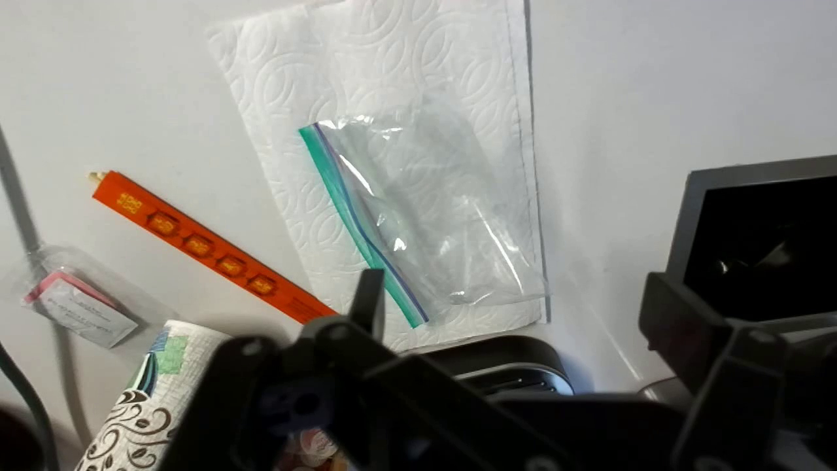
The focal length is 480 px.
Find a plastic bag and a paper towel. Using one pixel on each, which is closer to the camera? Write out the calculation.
Plastic bag: at (402, 164), depth: about 33.4 cm
Paper towel: at (321, 61), depth: about 29.4 cm
Comparison: 29.4 < 33.4
Closer: paper towel
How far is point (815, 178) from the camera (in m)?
0.379
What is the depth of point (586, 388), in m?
0.480
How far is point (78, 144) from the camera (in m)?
0.307
